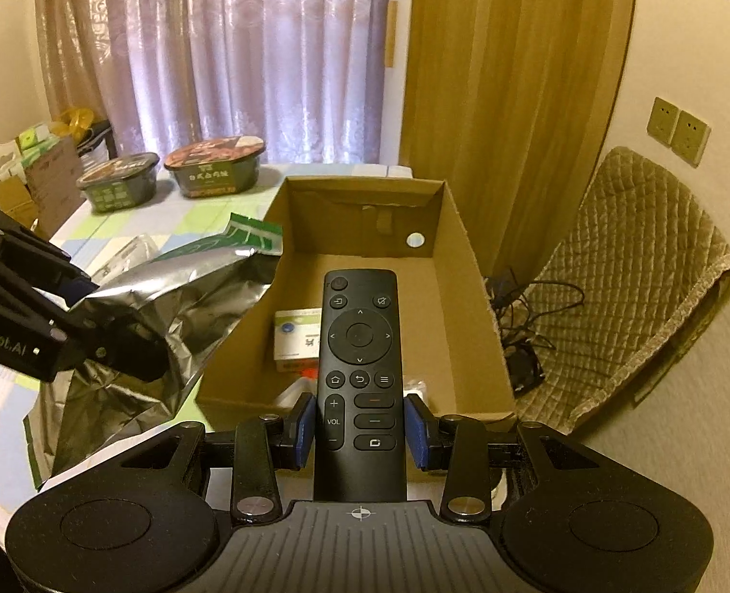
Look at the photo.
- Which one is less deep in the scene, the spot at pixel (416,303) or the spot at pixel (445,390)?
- The spot at pixel (445,390).
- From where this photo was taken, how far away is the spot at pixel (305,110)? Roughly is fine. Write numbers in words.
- One hundred forty-five centimetres.
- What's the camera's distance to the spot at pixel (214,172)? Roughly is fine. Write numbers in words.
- Sixty-two centimetres.
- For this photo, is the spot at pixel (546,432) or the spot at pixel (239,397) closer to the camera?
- The spot at pixel (546,432).
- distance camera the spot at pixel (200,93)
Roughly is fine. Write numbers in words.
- One hundred thirty-two centimetres.
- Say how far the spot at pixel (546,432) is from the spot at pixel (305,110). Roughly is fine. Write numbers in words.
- One hundred sixty-six centimetres.
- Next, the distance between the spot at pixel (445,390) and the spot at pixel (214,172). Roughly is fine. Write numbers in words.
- Fifty-six centimetres.
